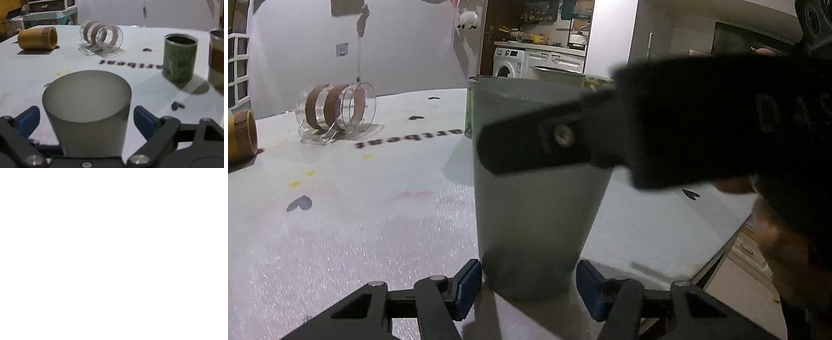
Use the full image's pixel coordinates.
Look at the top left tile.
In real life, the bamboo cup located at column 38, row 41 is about 134 mm long.
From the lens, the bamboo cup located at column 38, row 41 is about 536 mm away.
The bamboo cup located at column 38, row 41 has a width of 72 mm.
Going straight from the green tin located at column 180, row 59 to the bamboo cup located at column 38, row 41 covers 402 mm.
